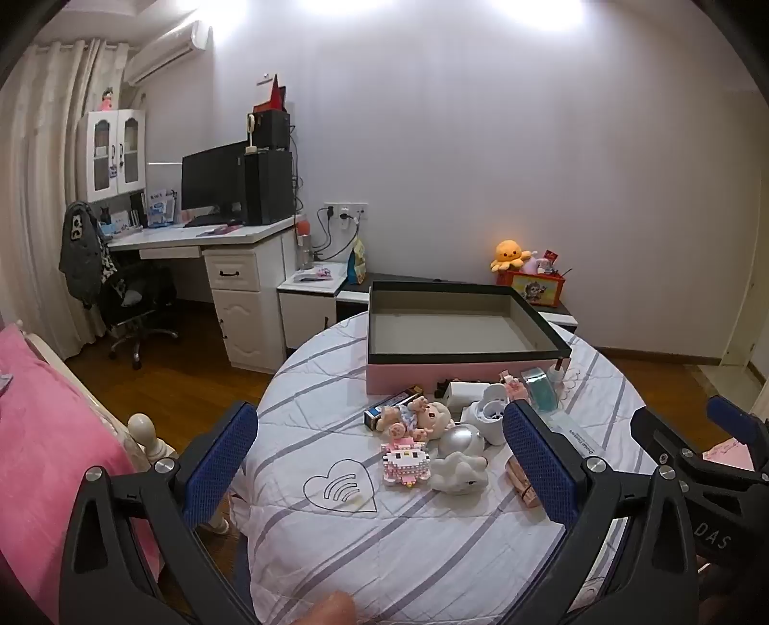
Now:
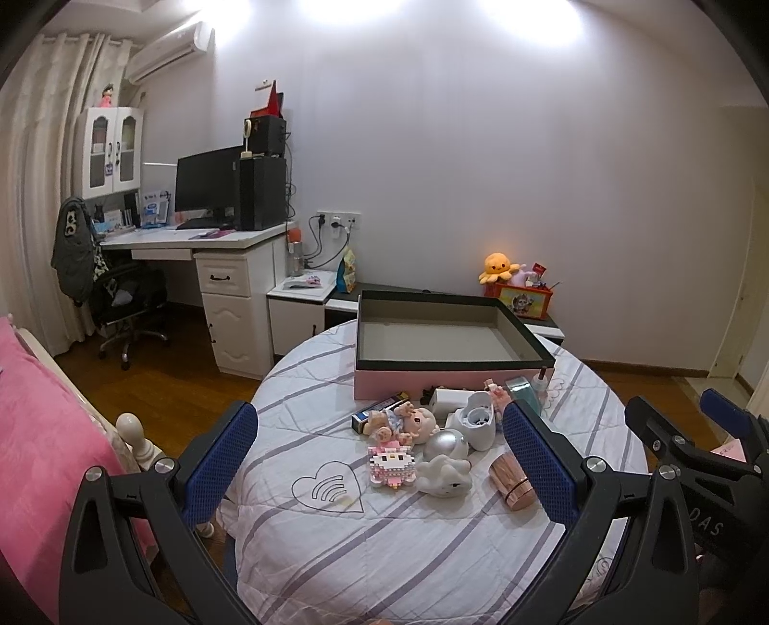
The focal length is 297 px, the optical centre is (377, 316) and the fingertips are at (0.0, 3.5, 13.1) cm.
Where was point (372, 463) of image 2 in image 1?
[385, 461]
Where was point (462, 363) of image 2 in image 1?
[476, 354]
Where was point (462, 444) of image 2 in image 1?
[478, 439]
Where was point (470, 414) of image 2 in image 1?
[485, 407]
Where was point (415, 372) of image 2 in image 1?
[428, 365]
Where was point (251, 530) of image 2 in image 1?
[262, 532]
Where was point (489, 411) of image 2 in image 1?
[505, 404]
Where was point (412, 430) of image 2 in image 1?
[426, 425]
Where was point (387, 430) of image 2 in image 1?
[400, 426]
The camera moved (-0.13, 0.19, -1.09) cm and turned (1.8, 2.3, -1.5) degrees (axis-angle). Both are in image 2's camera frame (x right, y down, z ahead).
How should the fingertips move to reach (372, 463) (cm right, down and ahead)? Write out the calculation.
Match in image 1: (385, 461)
Lens distortion: too large to triangulate
Depth ~ 25.5 cm
Right of the camera ~ -0.4 cm
Down from the camera ~ 13.9 cm
Offset = (right, down, depth) - fingertips = (-0.4, 13.9, 25.5) - (0.0, 3.5, 13.1) = (-0.4, 10.4, 12.4) cm
Between the fingers? no
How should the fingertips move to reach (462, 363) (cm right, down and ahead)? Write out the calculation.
Match in image 1: (476, 354)
Lens distortion: small
With the camera's turn undone = (476, 354) rotated by (-1.8, -2.3, 1.5) degrees = (462, 365)
Shift in y = 365 - 363 = 2 px, too small to triangulate
Depth ~ 35.3 cm
Right of the camera ~ 10.6 cm
Down from the camera ~ 5.8 cm
Offset = (right, down, depth) - fingertips = (10.6, 5.8, 35.3) - (0.0, 3.5, 13.1) = (10.6, 2.3, 22.2) cm
Between the fingers? no
